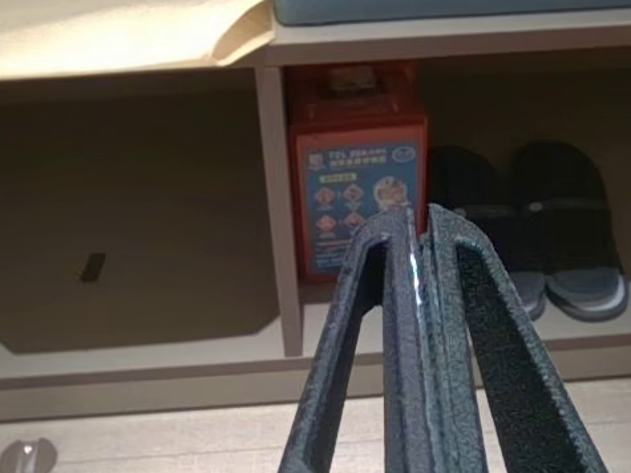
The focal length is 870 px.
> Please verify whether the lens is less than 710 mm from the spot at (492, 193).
No
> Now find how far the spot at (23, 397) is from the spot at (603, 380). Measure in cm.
61.1
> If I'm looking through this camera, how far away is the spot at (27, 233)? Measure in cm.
102.5
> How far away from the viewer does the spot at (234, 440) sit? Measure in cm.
88.5
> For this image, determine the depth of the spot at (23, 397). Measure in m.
0.887
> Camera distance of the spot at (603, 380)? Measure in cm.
91.8
